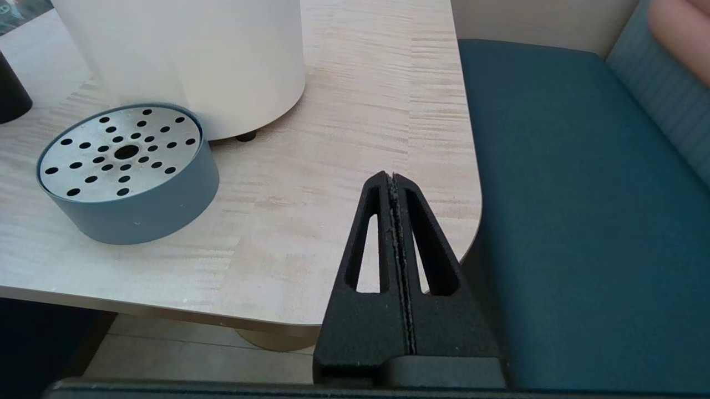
**Question:** Pixel <115, 203> and pixel <36, 124>: which of them is farther from the lens?
**Answer:** pixel <36, 124>

**Question:** Find the distance between pixel <295, 149> and the camera. Measure in millimeters. Just the number.
**Answer:** 353

**Question:** Which one is deeper in the image, pixel <97, 189> or pixel <432, 88>?
**Answer:** pixel <432, 88>

**Question:** When you look at this photo, can you tell me which of the two, pixel <285, 56> or pixel <104, 214>, is positioned farther away from the camera that took it?
**Answer:** pixel <285, 56>

**Question:** What is the Euclidean distance between pixel <97, 189> and pixel <432, 88>, in millimeters? Just the number.
**Answer:** 349

